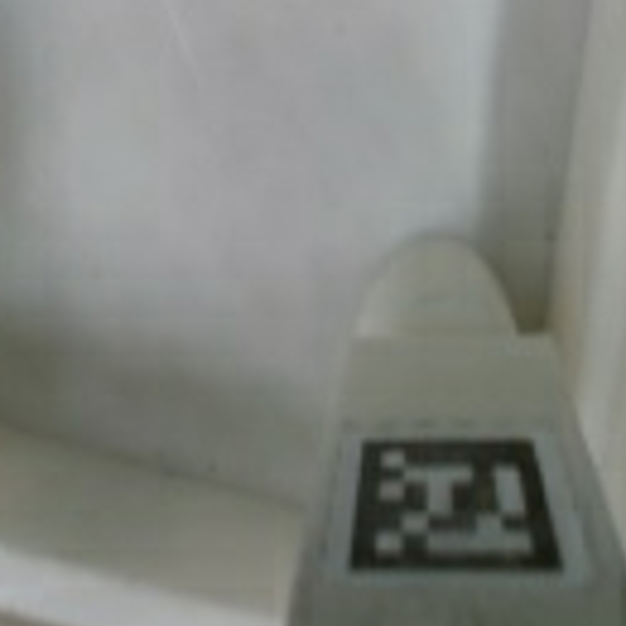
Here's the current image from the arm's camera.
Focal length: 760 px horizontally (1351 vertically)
[request] From the camera, how far is the spot at pixel x=281, y=127?
[reply] That's 0.138 m.
[request] Find the real distance, not the image one, between the spot at pixel x=281, y=127 and the spot at pixel x=560, y=45.
[reply] It's about 0.050 m.
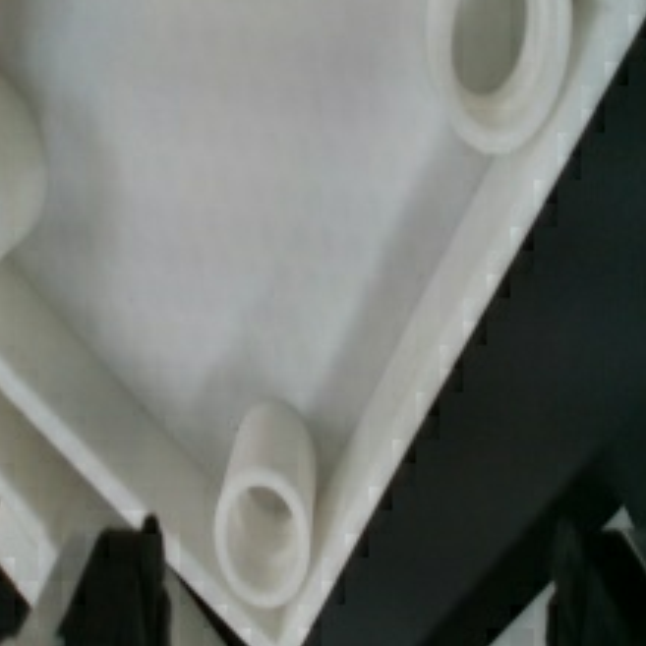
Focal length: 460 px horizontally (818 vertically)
[request] From the camera, how far is the spot at pixel x=240, y=269?
[reply] That's 0.168 m.
[request] Find the real distance, not the image one, between the spot at pixel x=57, y=305 and the spot at pixel x=591, y=440.
[reply] It's about 0.199 m.
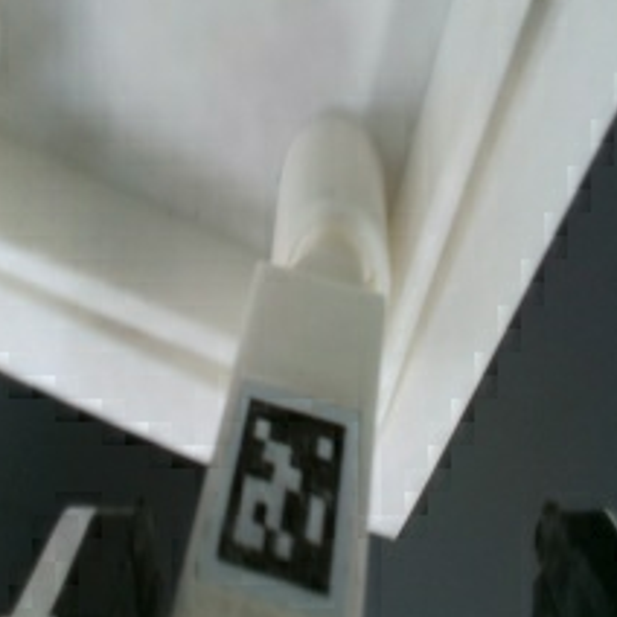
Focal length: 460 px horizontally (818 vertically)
[request] From the camera, how far is the spot at pixel x=138, y=467?
[reply] That's 0.197 m.
[request] Find the real distance, not the image one, between the spot at pixel x=138, y=467 and the spot at pixel x=292, y=467.
[reply] It's about 0.133 m.
